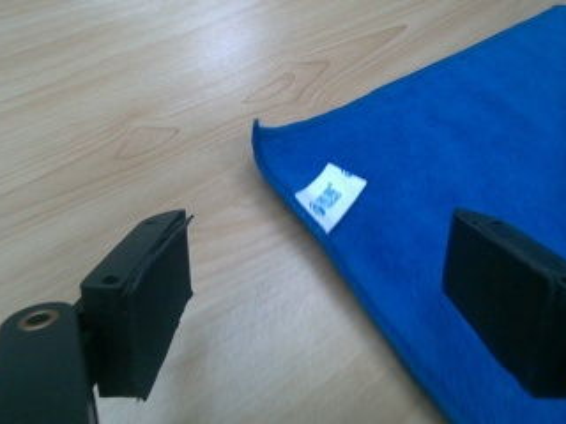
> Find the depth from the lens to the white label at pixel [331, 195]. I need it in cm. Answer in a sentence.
In camera coordinates, the white label at pixel [331, 195] has a depth of 17.1 cm.
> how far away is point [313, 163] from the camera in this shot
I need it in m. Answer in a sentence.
Looking through the camera, point [313, 163] is about 0.180 m away.
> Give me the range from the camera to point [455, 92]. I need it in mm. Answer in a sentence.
In camera coordinates, point [455, 92] has a depth of 221 mm.
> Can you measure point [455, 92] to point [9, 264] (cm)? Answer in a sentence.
The direct distance between point [455, 92] and point [9, 264] works out to 23.4 cm.
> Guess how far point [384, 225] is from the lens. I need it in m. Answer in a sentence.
Measured from the camera, point [384, 225] is 0.167 m away.
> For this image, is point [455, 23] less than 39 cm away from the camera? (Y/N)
Y
